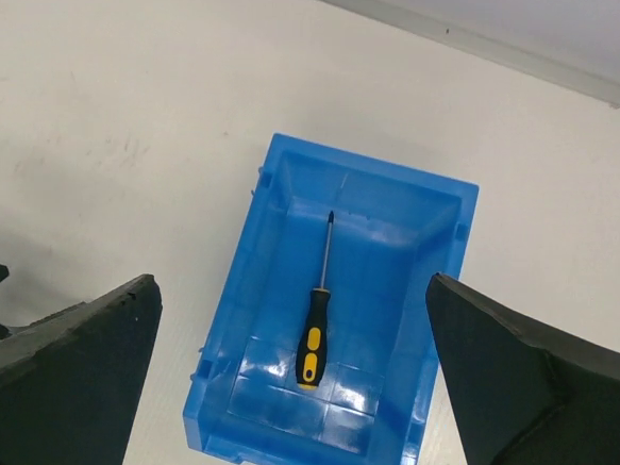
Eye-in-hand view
Looking through the camera, the point at (569,143) is about 44.8 cm away.
Along the camera's viewing axis, the point at (232,197) is 43.8 cm out.
Judging by eye, the point at (595,21) is 41.2 cm from the camera.
The z-distance from the camera to the point at (60,259) is 42.5 cm.
The Euclidean distance from the point at (569,143) to the point at (595,21) measures 10.8 cm.
The point at (232,197) lies at a distance from the point at (60,259) of about 17.2 cm.
